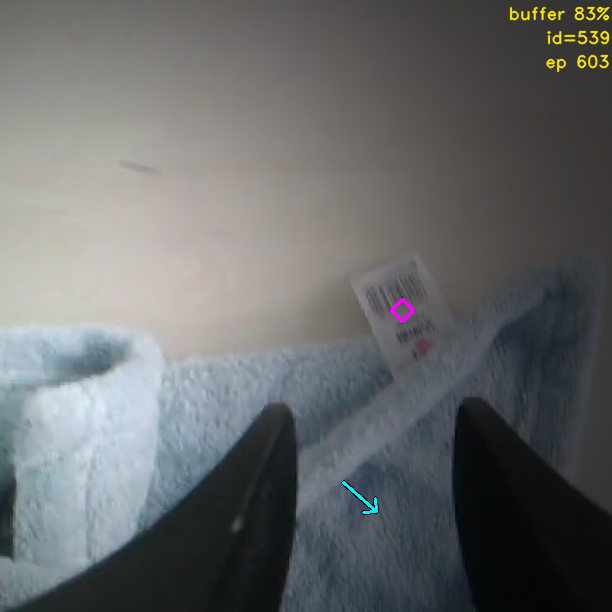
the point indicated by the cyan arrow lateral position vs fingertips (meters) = 0.002 right
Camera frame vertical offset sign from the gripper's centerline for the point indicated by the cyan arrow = down
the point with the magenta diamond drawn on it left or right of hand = right
